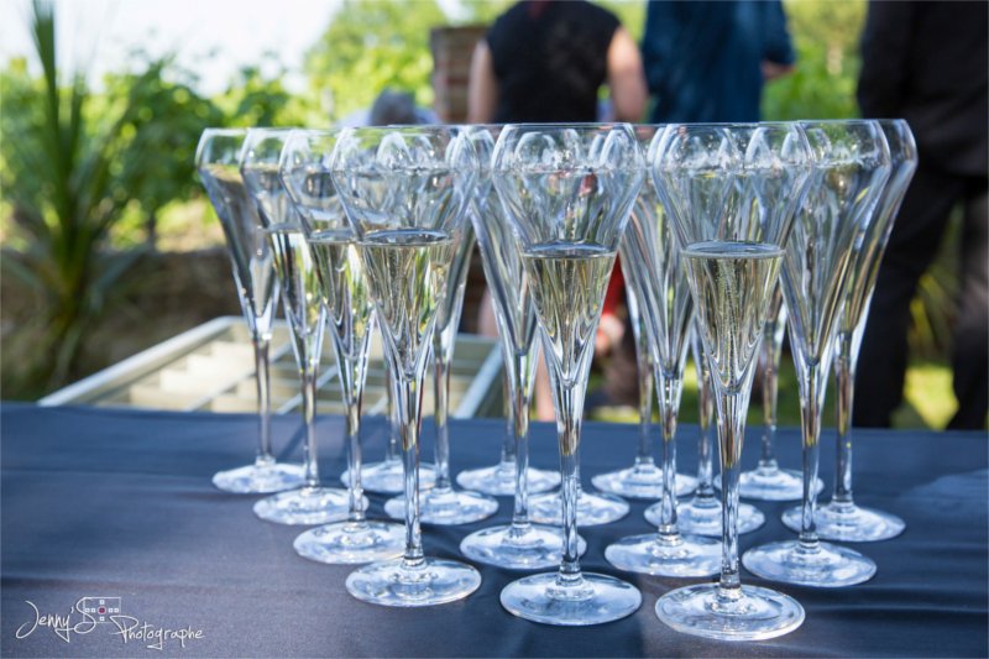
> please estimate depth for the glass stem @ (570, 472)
83.3 centimetres
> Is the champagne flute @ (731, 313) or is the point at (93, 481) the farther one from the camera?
the point at (93, 481)
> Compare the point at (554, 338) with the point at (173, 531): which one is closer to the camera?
the point at (554, 338)
